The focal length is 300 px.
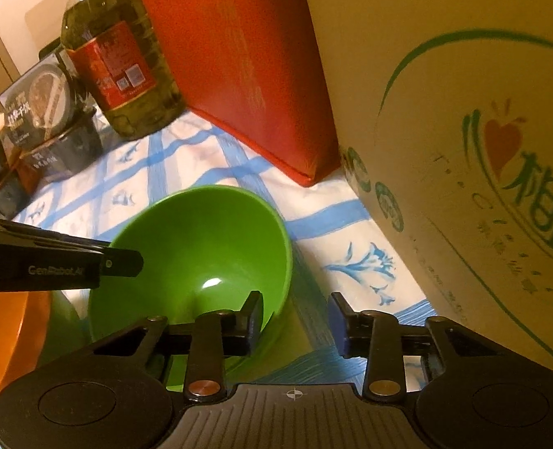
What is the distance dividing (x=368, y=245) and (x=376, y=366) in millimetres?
198

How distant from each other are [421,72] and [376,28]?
0.112 feet

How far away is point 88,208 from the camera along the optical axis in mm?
404

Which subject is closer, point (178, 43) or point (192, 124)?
point (178, 43)

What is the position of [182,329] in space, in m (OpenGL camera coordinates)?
(-0.030, -0.033, -0.090)

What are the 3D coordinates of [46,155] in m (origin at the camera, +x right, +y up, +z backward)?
(-0.424, 0.125, -0.440)

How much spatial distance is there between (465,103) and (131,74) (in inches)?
19.20

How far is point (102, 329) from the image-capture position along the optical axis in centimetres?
17.7

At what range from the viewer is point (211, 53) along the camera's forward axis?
28.2 cm

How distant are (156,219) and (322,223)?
146mm

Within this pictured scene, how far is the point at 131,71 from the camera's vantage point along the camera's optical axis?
0.411 m

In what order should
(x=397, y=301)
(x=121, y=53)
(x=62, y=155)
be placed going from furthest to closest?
(x=62, y=155), (x=121, y=53), (x=397, y=301)

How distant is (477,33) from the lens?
0.063 m

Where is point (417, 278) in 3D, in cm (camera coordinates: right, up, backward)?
(10.9, -4.2, -22.0)

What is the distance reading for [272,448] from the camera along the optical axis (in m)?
0.041

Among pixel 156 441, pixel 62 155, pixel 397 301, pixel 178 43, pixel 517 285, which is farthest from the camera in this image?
pixel 62 155

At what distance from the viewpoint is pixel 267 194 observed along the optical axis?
0.317 m

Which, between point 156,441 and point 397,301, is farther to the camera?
point 397,301

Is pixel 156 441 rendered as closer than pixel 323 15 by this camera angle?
Yes

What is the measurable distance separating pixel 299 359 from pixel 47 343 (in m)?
0.200

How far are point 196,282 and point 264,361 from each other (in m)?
0.088

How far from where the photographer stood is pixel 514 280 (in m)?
0.094

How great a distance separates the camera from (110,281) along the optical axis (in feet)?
0.659
